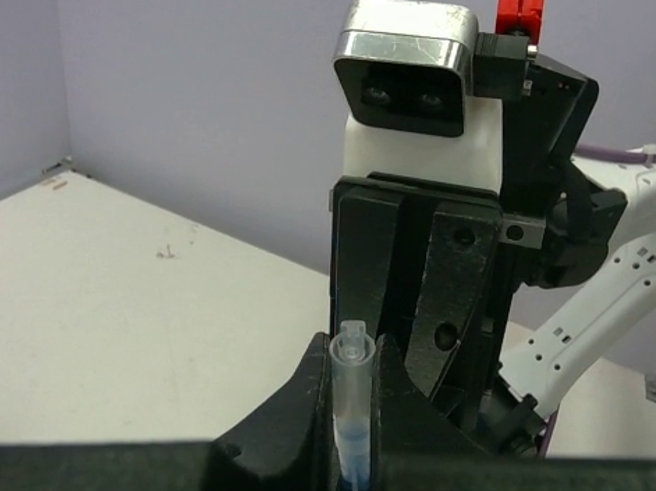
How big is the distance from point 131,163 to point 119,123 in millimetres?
67

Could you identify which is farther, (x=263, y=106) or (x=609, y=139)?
(x=263, y=106)

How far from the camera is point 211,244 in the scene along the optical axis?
2.778 ft

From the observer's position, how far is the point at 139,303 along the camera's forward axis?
71.3 cm

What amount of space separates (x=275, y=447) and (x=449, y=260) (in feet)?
0.36

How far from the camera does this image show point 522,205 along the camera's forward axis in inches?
10.99

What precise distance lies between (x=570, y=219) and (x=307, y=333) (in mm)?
476

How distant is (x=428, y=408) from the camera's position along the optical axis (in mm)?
91

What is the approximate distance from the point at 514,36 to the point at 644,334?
0.71m

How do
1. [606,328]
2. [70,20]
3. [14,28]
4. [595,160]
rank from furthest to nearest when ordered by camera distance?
[70,20] > [14,28] > [606,328] > [595,160]

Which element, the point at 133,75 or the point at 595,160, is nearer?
the point at 595,160

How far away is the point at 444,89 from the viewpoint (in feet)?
0.55

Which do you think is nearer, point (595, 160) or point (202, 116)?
point (595, 160)

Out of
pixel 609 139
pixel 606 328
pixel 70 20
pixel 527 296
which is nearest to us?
pixel 606 328

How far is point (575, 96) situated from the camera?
0.786 feet

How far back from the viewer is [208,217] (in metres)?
0.94

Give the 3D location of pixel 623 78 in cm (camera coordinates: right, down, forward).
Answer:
(33.5, -19.1, 59.5)

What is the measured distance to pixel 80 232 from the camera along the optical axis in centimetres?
81.3

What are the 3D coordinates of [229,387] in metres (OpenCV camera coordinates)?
(-0.112, 0.163, 0.626)

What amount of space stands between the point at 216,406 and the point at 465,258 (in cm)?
48.8

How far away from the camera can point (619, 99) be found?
1.988ft

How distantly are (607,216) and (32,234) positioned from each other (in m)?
0.75

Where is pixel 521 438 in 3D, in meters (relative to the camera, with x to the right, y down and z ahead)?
(0.175, 0.175, 0.465)
